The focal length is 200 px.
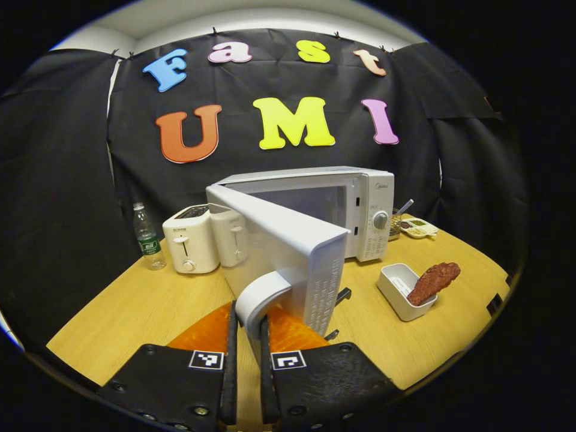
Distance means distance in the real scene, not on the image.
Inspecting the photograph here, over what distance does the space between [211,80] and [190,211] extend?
0.730 m

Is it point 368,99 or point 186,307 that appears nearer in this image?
point 186,307

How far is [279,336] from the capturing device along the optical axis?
0.087m

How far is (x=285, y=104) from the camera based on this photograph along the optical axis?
740mm

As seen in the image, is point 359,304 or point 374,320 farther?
point 359,304

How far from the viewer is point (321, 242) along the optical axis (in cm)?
10.2

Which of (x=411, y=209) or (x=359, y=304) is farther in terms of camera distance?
(x=411, y=209)

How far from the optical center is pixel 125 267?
0.630m

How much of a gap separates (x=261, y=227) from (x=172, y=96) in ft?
3.049

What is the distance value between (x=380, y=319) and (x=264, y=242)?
28.7 cm

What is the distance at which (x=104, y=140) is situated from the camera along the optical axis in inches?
19.43

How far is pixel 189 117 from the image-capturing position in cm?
65.5

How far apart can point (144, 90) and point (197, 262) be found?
3.164 ft

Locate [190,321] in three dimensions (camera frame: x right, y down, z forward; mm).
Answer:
(-167, 221, 266)

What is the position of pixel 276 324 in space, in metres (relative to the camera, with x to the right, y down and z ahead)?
(-0.004, 0.076, 0.101)

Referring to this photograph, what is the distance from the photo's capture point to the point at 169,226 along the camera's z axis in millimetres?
384

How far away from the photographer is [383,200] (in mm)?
388

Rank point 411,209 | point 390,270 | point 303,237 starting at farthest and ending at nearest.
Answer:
point 411,209, point 390,270, point 303,237

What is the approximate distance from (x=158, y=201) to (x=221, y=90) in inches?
25.80

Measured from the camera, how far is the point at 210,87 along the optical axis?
641 mm

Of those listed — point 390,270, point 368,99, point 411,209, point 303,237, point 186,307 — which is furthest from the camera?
point 411,209

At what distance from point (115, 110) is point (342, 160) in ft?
3.848

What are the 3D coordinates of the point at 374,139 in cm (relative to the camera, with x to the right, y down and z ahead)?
(44.6, -42.2, 81.8)
